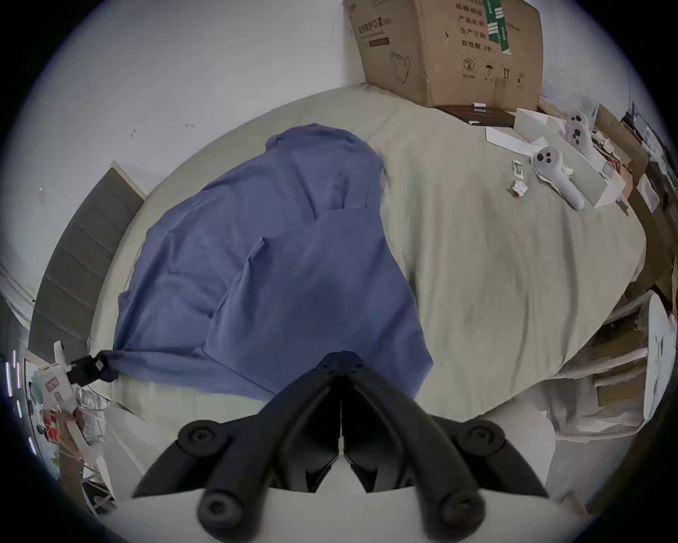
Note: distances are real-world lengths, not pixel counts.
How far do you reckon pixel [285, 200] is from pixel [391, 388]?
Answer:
It's about 27.1 centimetres.
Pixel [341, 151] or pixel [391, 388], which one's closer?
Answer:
The nearer one is pixel [391, 388].
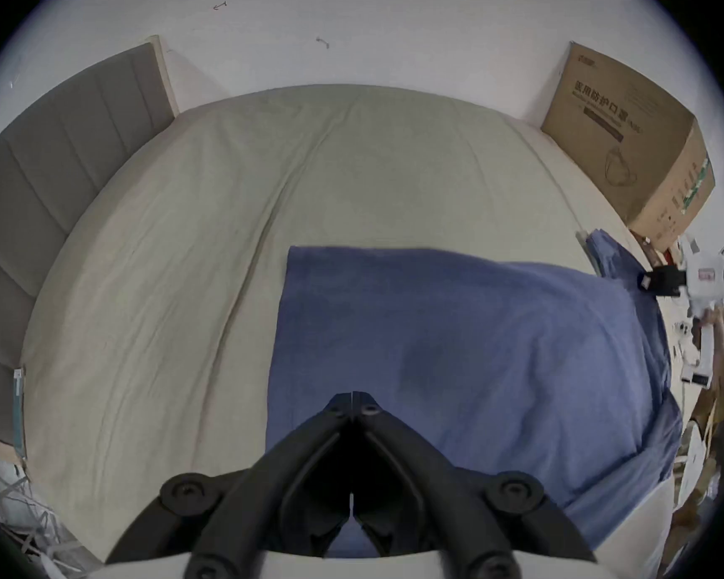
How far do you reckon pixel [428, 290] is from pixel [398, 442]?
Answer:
It's about 15.9 centimetres.
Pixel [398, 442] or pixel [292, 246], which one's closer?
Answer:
The nearer one is pixel [398, 442].
